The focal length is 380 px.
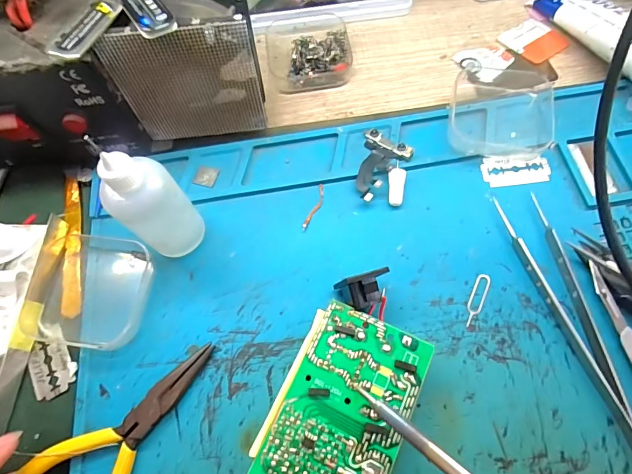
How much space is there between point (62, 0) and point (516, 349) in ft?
1.009

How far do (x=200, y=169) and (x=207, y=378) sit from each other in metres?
0.134

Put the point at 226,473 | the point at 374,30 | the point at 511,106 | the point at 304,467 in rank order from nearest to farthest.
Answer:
the point at 304,467, the point at 226,473, the point at 511,106, the point at 374,30

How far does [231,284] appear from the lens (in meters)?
0.229

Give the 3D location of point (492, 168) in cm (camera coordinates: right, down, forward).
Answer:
(11.5, -4.4, 24.8)

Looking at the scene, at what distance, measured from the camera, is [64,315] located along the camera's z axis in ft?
0.731

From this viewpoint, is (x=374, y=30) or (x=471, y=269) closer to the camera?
(x=471, y=269)

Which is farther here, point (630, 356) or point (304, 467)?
point (630, 356)

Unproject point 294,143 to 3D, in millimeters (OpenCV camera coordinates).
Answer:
(-15, -65, 263)

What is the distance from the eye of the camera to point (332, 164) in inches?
9.95

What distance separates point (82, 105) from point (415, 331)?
0.225m

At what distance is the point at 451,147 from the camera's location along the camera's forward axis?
0.821ft

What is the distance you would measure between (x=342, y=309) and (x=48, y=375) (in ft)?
0.556

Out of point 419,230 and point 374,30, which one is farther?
point 374,30

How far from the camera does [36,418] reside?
20.7cm

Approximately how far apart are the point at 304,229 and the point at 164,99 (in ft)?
0.377

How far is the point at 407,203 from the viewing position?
0.790 ft

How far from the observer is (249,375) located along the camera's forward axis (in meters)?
0.208

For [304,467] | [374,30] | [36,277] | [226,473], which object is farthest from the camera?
[374,30]

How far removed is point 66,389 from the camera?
0.212m

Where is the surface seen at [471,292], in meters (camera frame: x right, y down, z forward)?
(0.089, 0.032, 0.219)

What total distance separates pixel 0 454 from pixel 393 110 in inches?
11.48

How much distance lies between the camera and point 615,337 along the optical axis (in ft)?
0.663
